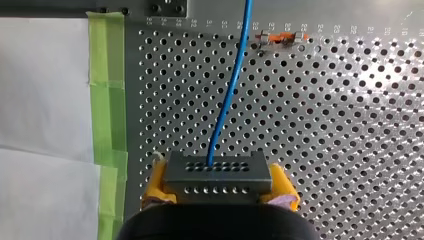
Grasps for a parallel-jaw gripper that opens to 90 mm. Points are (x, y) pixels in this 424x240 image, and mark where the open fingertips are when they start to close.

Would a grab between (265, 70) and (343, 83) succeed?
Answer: No

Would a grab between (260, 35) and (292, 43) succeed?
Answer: No

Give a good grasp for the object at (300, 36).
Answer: [[275, 56], [278, 21]]

